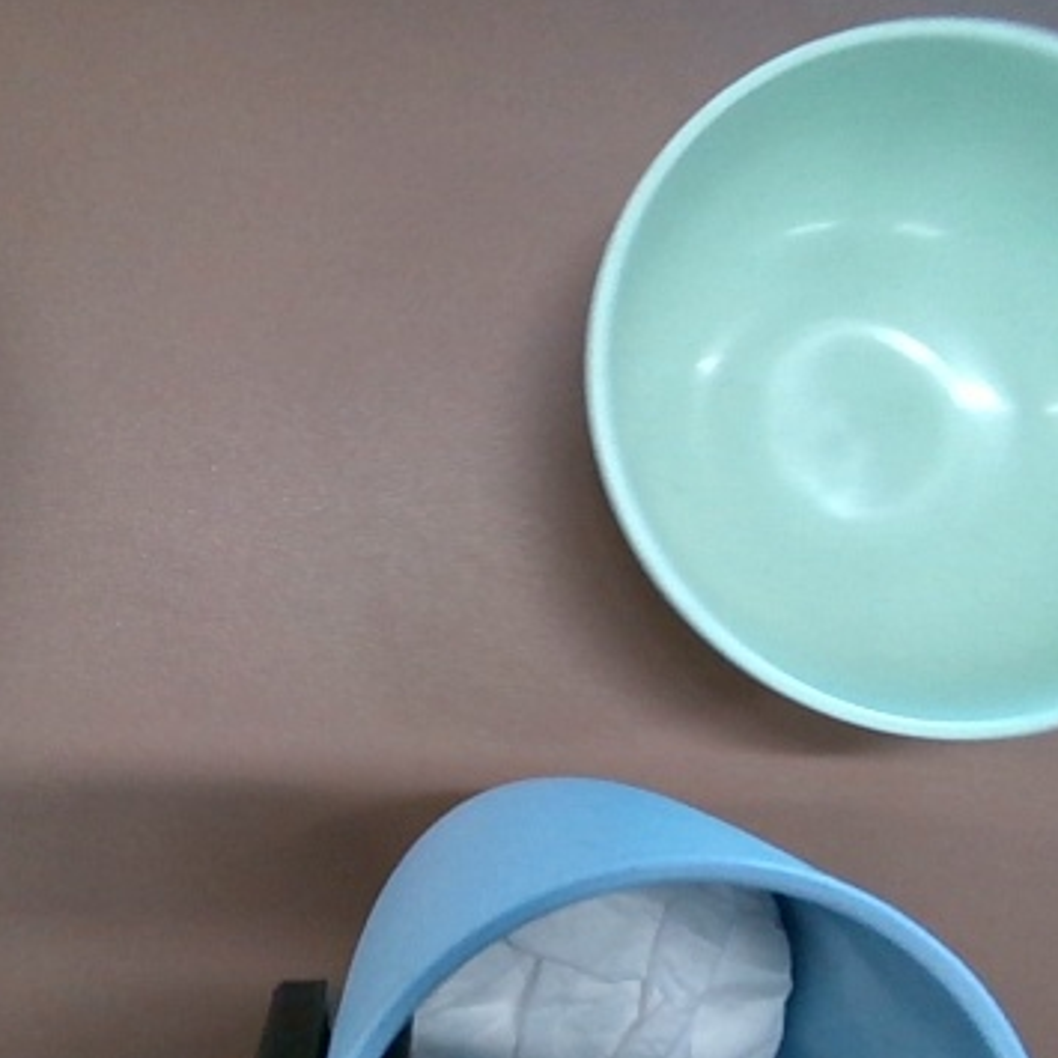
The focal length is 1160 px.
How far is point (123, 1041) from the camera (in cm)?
25.2
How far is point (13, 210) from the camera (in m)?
0.261
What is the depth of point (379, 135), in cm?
26.6
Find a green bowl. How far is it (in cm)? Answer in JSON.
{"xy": [955, 356], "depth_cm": 25.3}
